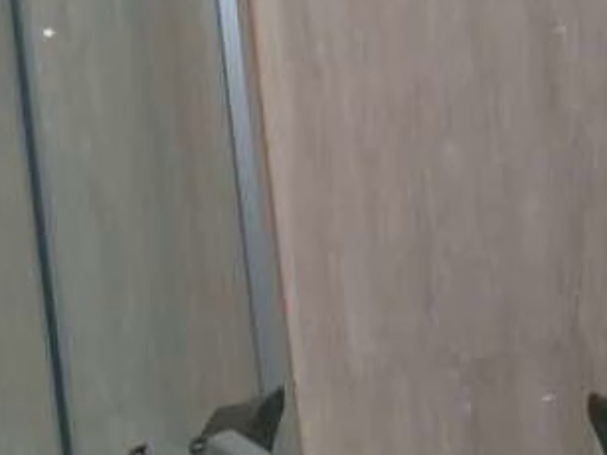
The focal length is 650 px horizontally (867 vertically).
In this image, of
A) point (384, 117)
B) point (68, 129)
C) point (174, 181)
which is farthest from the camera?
point (384, 117)

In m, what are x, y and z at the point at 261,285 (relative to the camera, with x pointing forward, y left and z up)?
(0.841, 0.050, -0.055)

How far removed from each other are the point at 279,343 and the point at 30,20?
1.439 ft

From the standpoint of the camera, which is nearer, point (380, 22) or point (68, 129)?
point (68, 129)

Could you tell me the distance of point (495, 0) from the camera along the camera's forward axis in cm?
78.9

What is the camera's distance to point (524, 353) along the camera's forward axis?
77.9 cm

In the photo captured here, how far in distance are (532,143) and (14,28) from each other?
570 millimetres

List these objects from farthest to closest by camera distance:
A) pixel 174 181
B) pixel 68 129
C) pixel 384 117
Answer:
1. pixel 384 117
2. pixel 174 181
3. pixel 68 129

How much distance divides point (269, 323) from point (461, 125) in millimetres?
312

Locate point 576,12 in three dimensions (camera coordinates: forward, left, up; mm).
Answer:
(762, -346, 206)

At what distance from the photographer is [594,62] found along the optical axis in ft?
2.481

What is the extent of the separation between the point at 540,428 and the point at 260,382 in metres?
0.358

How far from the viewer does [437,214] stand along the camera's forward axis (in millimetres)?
811

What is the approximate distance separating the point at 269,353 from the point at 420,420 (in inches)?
8.01

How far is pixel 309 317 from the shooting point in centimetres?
85.8

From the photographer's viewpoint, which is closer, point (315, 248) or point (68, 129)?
point (68, 129)

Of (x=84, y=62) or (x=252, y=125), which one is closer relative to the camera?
(x=84, y=62)

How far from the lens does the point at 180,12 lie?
0.771 meters

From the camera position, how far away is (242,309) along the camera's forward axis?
0.828 metres

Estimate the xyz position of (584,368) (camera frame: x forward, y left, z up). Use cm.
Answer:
(75.8, -35.2, -13.4)

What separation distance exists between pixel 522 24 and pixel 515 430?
39.0 cm

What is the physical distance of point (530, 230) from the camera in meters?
0.777

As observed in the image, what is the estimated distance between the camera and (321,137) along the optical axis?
0.856 meters
